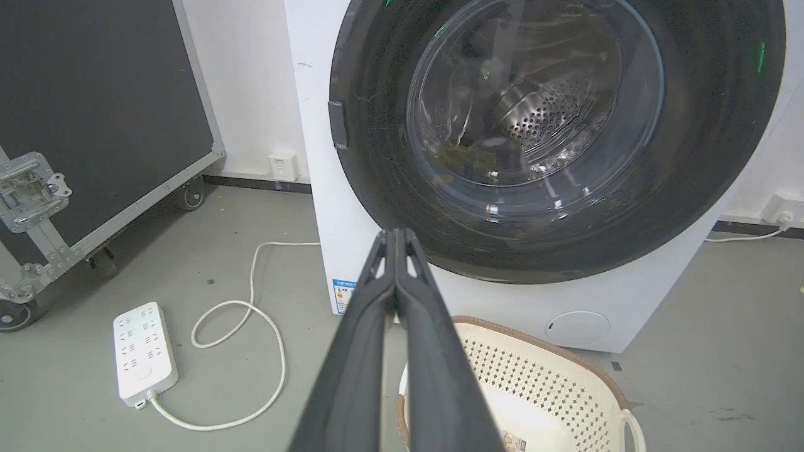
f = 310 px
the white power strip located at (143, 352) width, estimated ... 11cm
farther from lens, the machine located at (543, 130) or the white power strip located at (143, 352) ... the white power strip
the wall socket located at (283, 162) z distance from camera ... 113cm
